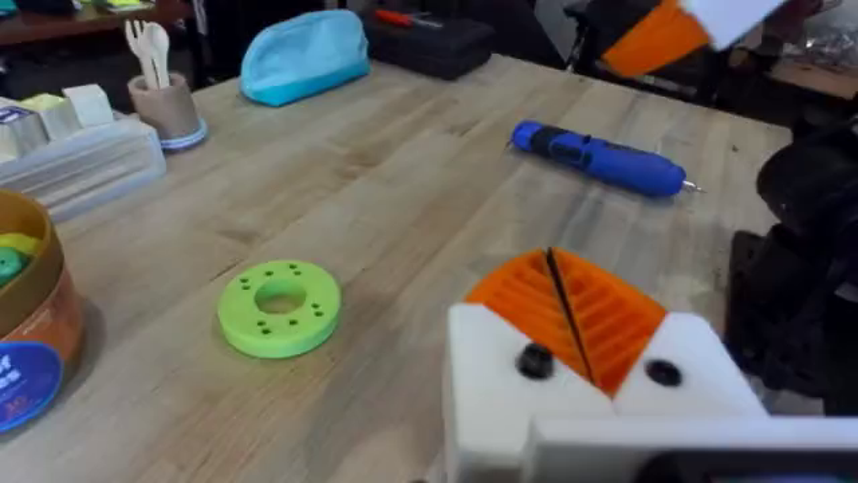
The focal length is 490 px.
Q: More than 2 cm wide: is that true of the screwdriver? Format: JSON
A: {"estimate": true}
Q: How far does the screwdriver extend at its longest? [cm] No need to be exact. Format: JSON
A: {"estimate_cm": 20}
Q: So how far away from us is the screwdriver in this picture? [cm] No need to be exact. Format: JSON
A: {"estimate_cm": 57}
